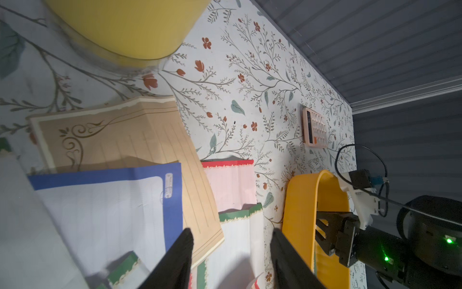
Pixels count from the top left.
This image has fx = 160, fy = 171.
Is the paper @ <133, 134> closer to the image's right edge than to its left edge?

no

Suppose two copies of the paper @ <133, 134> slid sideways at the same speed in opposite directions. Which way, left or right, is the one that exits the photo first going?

left

